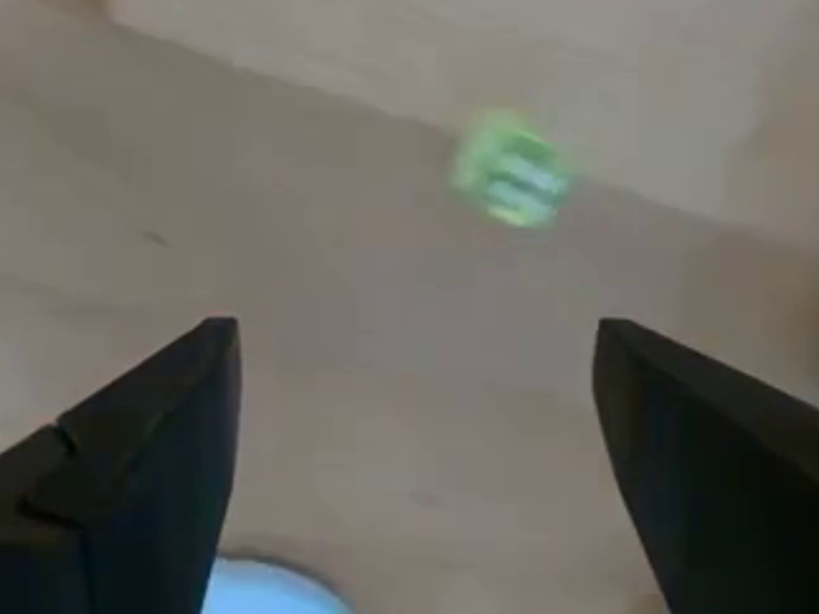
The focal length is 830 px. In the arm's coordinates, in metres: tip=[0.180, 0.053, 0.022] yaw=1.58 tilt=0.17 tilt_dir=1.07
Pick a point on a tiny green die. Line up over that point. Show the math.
Tiny green die: at (510, 171)
Spot straight below the gripper: (373, 214)
Offset right in the picture ≈ 0.025 m
Offset up in the picture ≈ 0.006 m
Picture right, in the arm's axes = (cos(yaw), sin(yaw)) = (cos(1.58), sin(1.58)) = (-0.009, 1.000)
Picture up, in the arm's axes = (-sin(yaw), cos(yaw)) = (-1.000, -0.009)
Move = offset right * picture right + offset up * picture up = 0.025 * (-0.009, 1.000) + 0.006 * (-1.000, -0.009) = (-0.006, 0.025) m
Goal = tip + move = (0.180, 0.053) + (-0.006, 0.025) = (0.174, 0.078) m
Distance to move = sqrt((-0.006)^2 + 0.025^2) = 0.026 m
Lined up already (within 0.02 m)? 0.026 >= 0.02, so no
